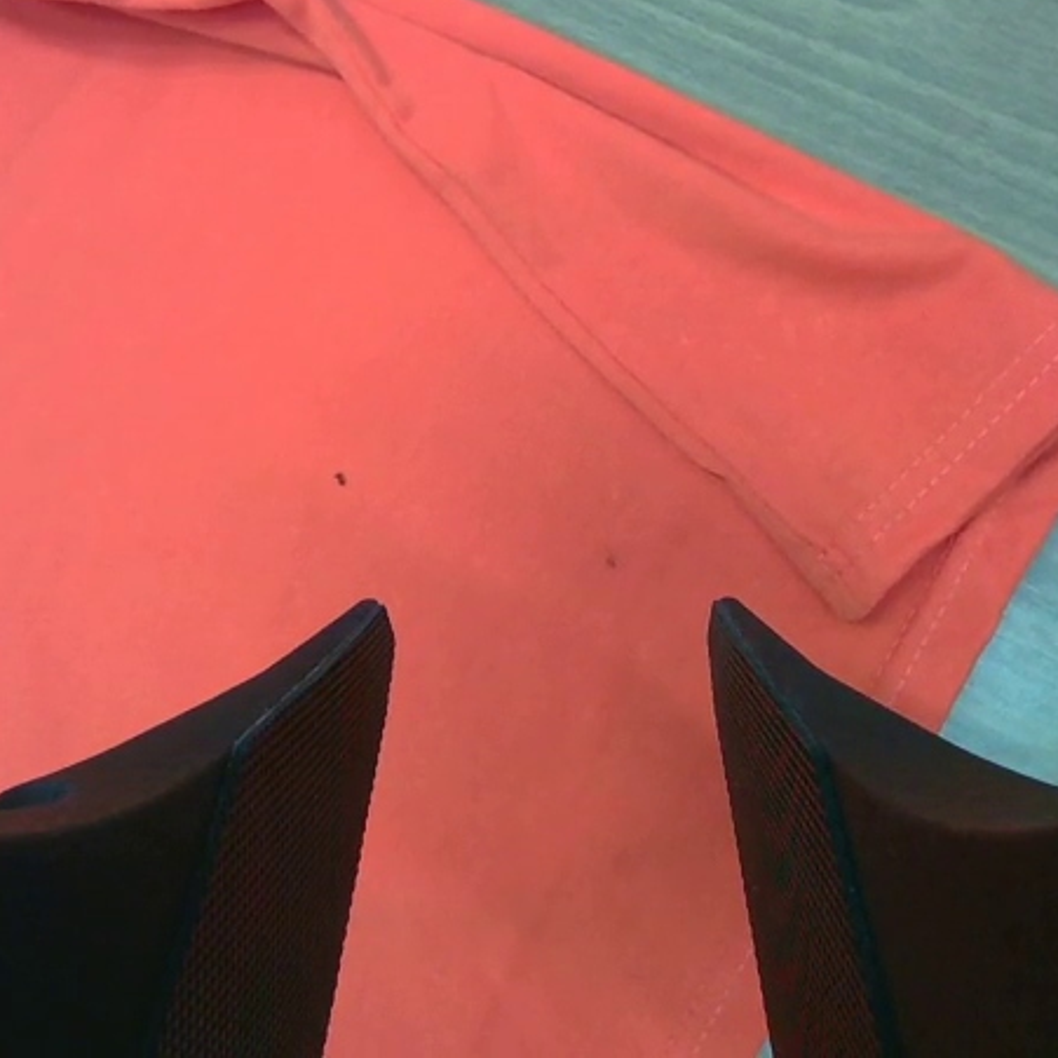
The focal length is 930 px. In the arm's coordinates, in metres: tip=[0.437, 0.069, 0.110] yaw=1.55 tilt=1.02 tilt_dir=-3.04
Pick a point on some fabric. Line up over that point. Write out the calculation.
Fabric: pixel (275, 289)
Spot straight below the gripper: (632, 621)
Error right in the picture ≈ -0.101 m
Error up in the picture ≈ 0.097 m
Picture right, in the arm's axes = (cos(yaw), sin(yaw)) = (cos(1.55), sin(1.55)) = (0.021, 1.000)
Picture up, in the arm's axes = (-sin(yaw), cos(yaw)) = (-1.000, 0.021)
Move = error right · picture right + error up · picture up = -0.101 · (0.021, 1.000) + 0.097 · (-1.000, 0.021) = (-0.099, -0.099) m
New position = tip + move = (0.437, 0.069) + (-0.099, -0.099) = (0.338, -0.030) m
Distance to move = √((-0.099)² + (-0.099)²) = 0.140 m
Lined up before the move (within 0.02 m)? 0.140 ≥ 0.02, so no
